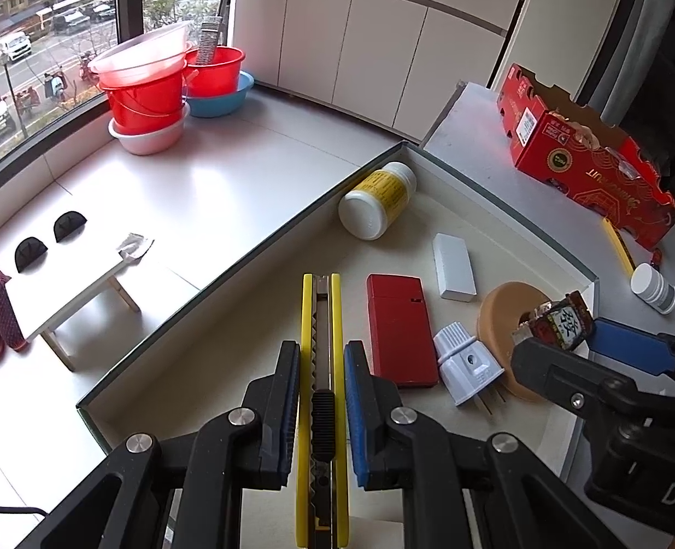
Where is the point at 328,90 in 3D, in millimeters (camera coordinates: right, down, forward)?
(-30, -785, 1287)

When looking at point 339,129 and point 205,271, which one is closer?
point 205,271

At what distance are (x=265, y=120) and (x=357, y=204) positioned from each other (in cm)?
128.9

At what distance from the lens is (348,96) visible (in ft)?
4.164

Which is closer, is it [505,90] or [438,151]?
[438,151]

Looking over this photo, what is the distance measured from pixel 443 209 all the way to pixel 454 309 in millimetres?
99

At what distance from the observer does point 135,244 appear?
815 millimetres

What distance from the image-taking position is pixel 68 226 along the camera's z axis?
1.846ft

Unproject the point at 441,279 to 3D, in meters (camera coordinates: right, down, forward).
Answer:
(0.068, 0.004, 0.211)

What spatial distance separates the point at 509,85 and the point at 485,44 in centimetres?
66.1

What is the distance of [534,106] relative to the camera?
326 millimetres

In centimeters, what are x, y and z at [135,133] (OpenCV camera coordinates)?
(-71.5, -50.1, 96.6)

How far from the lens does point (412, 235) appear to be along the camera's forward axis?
242 millimetres

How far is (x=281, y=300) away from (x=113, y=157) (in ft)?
4.125

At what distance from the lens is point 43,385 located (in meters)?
0.536

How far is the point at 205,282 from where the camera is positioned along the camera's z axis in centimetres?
80.6

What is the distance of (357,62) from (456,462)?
1.383 m

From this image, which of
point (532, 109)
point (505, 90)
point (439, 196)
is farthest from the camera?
point (505, 90)

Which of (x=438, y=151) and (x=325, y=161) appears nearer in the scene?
(x=438, y=151)

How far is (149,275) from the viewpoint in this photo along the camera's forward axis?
2.563ft

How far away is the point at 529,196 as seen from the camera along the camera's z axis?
33.2 cm

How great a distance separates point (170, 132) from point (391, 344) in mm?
1212

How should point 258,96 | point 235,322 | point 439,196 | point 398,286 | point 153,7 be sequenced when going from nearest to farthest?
1. point 235,322
2. point 398,286
3. point 439,196
4. point 153,7
5. point 258,96
